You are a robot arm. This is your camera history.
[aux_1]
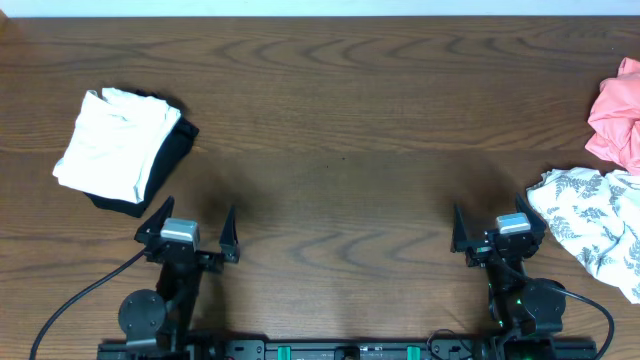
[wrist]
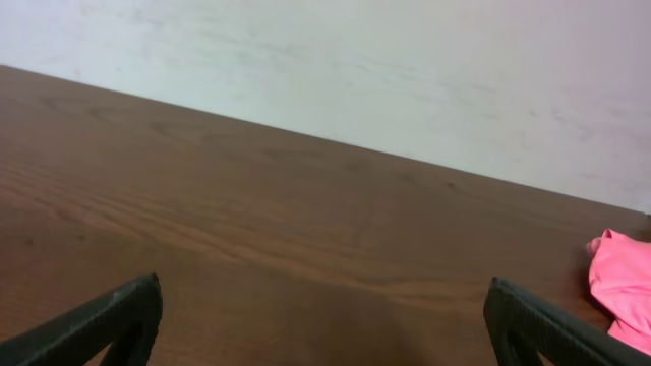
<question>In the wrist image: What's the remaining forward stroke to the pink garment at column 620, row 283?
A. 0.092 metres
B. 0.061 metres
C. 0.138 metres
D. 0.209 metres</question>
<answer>D</answer>
